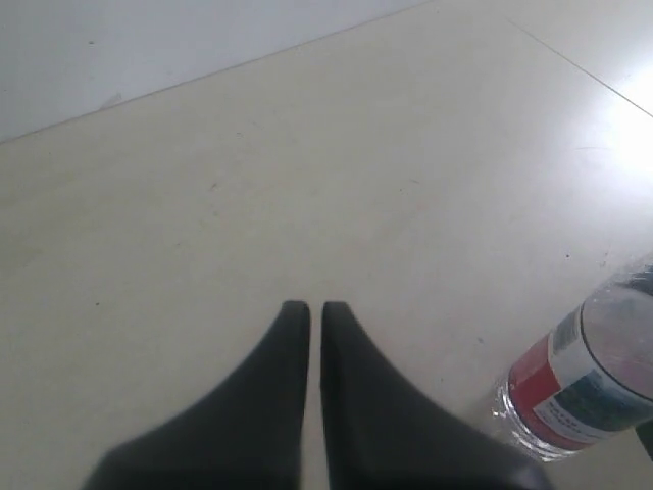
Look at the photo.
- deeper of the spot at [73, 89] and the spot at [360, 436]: spot at [73, 89]
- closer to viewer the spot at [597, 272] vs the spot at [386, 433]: spot at [386, 433]
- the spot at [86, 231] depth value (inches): 14.4
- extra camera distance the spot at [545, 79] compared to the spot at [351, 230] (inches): 9.4
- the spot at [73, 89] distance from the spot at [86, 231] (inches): 4.9
